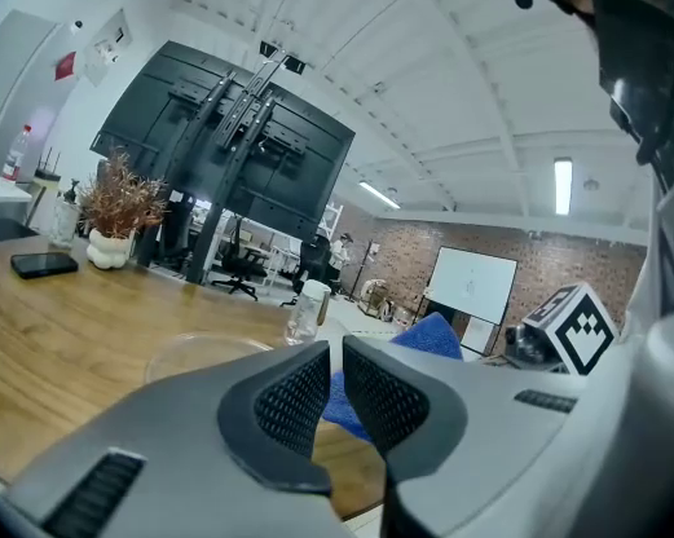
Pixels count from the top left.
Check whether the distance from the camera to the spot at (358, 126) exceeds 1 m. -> Yes
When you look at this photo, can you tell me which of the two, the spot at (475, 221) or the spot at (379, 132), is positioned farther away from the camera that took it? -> The spot at (475, 221)
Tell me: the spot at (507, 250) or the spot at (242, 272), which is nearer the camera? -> The spot at (242, 272)
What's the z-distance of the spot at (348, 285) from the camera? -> 4.7 m
